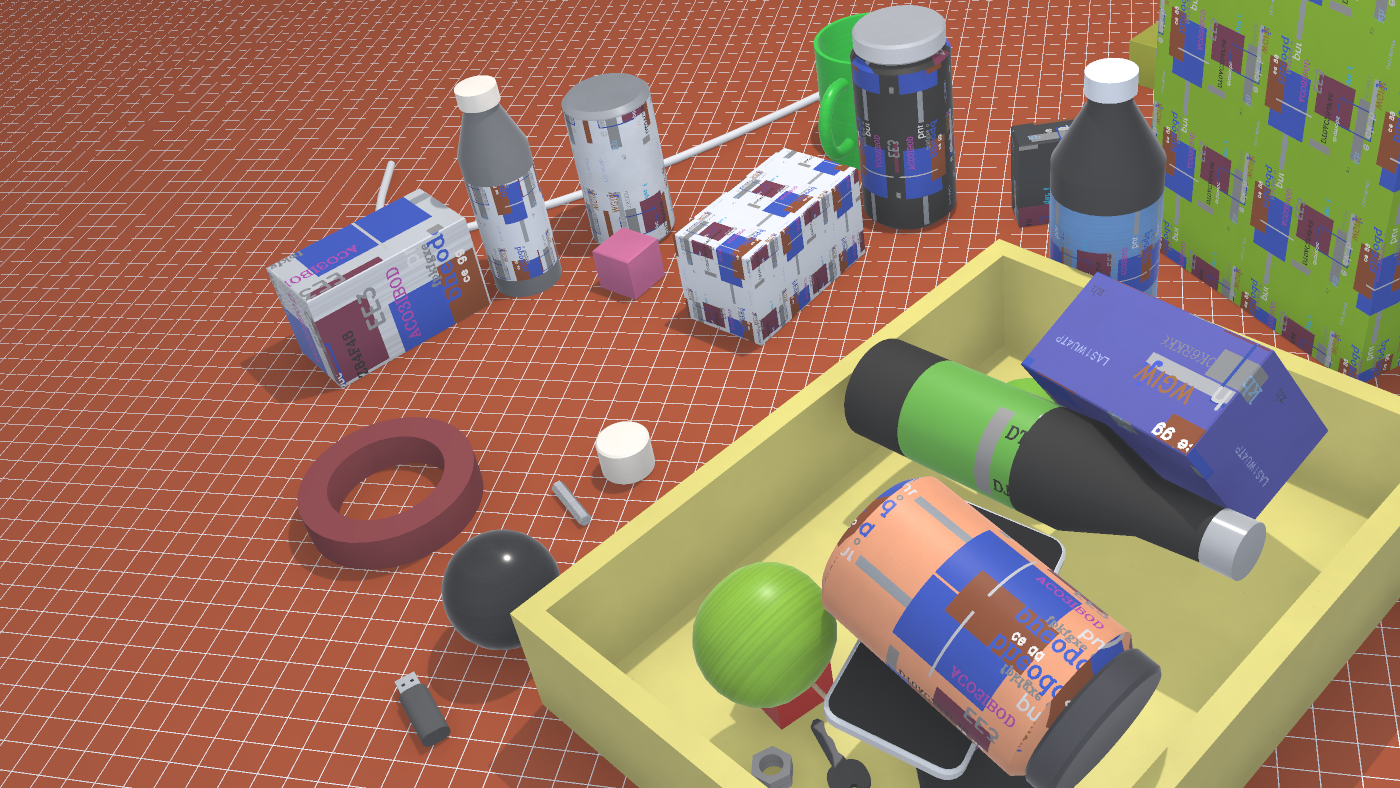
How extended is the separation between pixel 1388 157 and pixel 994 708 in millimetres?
396

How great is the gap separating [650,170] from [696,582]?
37.5 cm

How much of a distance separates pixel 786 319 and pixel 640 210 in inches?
6.17

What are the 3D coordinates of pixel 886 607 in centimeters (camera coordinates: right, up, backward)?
(8.1, -9.3, -60.7)

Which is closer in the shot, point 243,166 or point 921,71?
point 921,71

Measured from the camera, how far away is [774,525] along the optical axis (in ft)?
2.677

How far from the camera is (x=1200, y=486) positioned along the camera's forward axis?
2.240ft

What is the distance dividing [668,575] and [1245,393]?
1.022 feet

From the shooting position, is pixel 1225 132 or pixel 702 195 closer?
pixel 1225 132

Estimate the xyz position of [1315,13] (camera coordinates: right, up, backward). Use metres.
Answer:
(0.335, 0.207, -0.756)

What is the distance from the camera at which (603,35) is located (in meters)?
1.377

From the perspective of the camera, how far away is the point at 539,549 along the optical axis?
30.21 inches

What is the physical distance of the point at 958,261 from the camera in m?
1.002

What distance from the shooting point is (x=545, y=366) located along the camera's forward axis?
982mm

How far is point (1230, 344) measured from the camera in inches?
26.16

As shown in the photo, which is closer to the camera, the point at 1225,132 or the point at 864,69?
the point at 1225,132

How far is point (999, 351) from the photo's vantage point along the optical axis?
915mm
